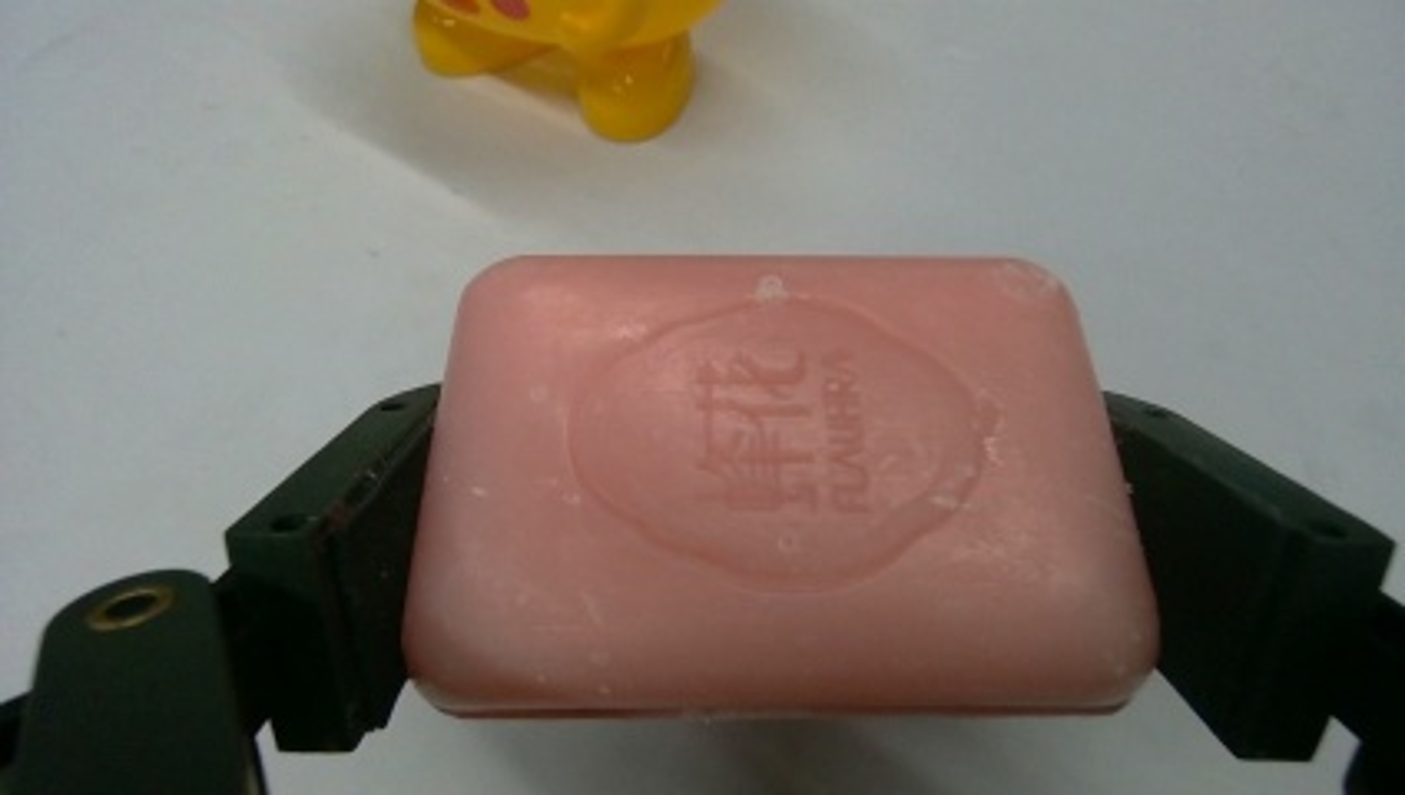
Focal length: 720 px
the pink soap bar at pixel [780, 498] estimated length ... 0.075m.
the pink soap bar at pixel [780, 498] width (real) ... 0.051m.
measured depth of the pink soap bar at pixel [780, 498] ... 0.073m.
